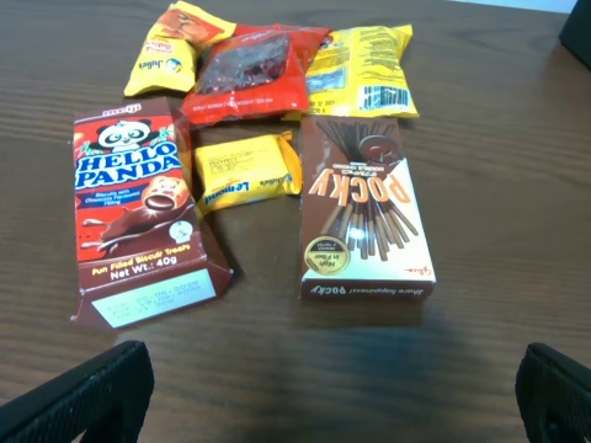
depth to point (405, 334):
0.223 meters
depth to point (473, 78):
0.400 meters
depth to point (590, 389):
0.065 meters
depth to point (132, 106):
0.272 meters
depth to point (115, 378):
0.085 meters
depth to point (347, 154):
0.273 meters
